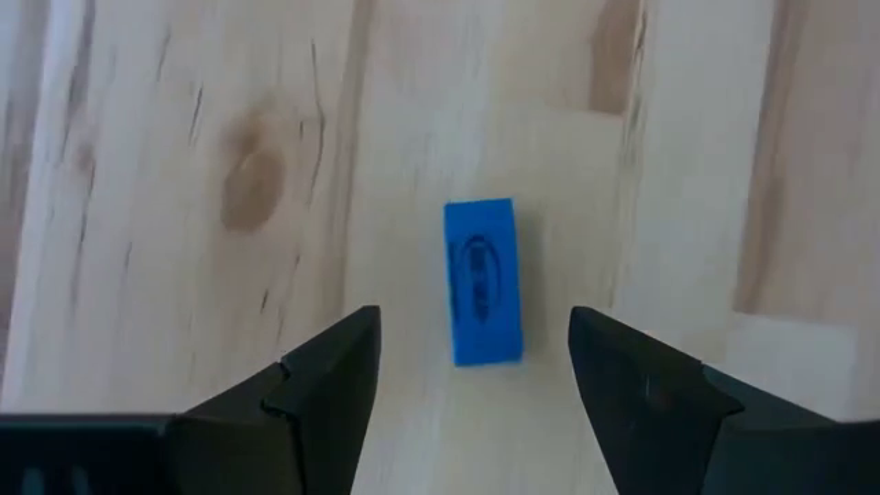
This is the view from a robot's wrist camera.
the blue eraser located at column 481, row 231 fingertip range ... 3.6 cm
